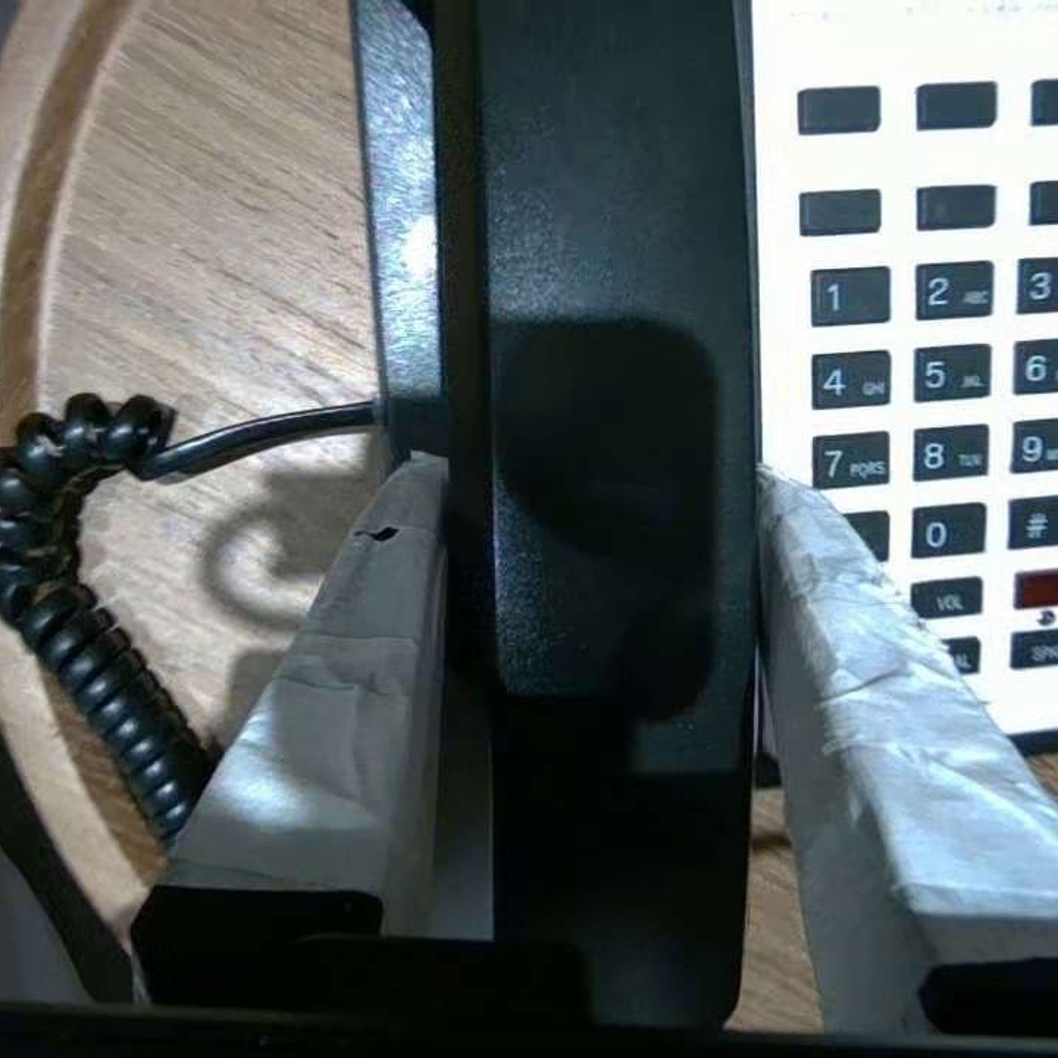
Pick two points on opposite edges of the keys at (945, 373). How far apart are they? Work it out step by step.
Physical size: about 1.5 cm
Opposite edges: (914, 373), (989, 373)
Apparent size = 989 - 914 = 75 px
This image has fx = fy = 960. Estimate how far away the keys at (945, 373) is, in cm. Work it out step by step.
Distance from the camera = focal length * physical size / apparent size = 960 * 1.5 / 75 = 19.2 cm
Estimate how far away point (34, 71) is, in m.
0.209
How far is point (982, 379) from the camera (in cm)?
18.6
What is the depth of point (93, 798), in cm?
21.7
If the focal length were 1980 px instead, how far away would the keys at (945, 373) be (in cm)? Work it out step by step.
Distance from the camera = focal length * physical size / apparent size = 1980 * 1.5 / 75 = 39.6 cm
